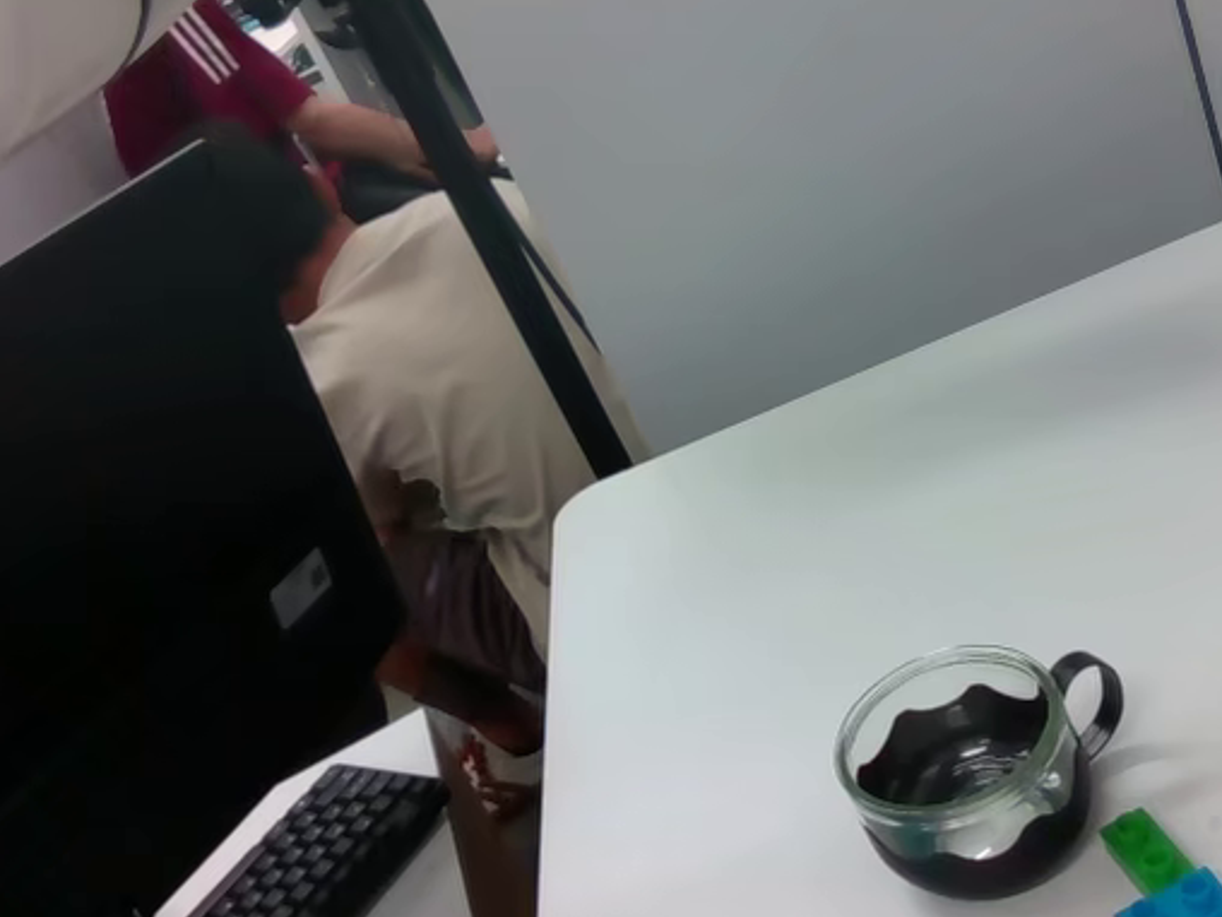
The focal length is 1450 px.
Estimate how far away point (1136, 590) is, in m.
0.55
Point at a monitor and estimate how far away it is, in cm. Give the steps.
Position in the image: (128, 578)
Opposite edges: (168, 160), (168, 896)
Apparent size = 896 − 160 = 736 px
Actual size ≈ 41.1 cm
Depth = focal length × actual size / apparent size = 1450 × 41.1 / 736 = 81.0 cm
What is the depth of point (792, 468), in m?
0.73
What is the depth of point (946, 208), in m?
0.87
